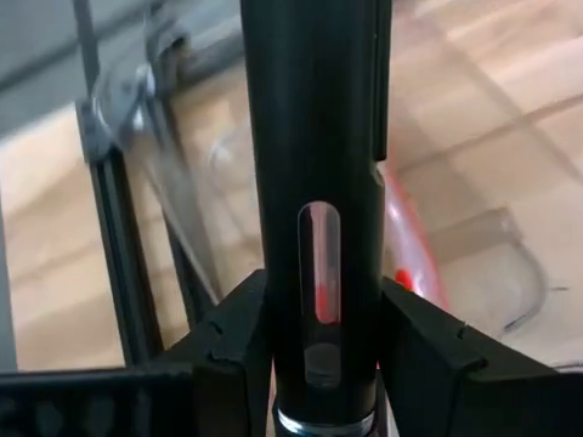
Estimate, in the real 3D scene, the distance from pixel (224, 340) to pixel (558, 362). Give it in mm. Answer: Around 259 mm.
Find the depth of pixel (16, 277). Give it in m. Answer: Around 0.356 m.
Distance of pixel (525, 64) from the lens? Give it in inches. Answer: Around 12.0 in.
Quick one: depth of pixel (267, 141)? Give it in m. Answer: Around 0.069 m.
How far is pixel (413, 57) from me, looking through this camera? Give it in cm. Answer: Around 32.8 cm.
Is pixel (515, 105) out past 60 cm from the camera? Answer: No.
